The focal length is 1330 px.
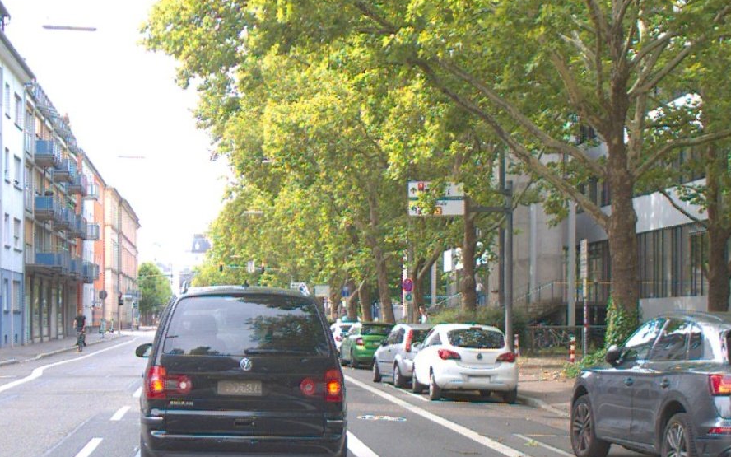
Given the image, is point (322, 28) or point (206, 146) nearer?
point (322, 28)

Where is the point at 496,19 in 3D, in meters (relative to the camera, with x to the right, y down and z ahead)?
(2.38, -3.65, 25.06)

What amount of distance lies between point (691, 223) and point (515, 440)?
45.1 metres

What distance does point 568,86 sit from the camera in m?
30.7

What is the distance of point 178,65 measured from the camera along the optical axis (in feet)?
98.3

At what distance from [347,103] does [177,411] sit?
33205 mm

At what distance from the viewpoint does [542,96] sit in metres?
33.5

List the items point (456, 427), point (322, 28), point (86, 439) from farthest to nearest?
1. point (322, 28)
2. point (456, 427)
3. point (86, 439)

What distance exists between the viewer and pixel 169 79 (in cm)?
2982

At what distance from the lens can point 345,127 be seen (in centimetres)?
4849

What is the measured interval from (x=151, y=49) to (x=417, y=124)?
420 inches

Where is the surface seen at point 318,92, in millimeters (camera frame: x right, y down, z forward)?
(-1735, -4723, 49023)

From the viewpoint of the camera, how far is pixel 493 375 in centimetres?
2609

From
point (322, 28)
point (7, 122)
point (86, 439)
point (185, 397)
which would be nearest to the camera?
point (185, 397)

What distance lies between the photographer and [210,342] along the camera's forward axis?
35.1 feet

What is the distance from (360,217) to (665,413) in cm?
5813

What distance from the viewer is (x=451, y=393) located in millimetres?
28710

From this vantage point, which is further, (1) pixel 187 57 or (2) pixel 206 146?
(2) pixel 206 146

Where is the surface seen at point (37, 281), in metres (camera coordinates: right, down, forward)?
(-17.08, 2.59, 68.10)

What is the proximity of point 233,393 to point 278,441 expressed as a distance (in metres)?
0.50

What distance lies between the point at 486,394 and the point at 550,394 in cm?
214

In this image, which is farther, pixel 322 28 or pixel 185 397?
pixel 322 28

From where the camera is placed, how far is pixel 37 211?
6800 cm
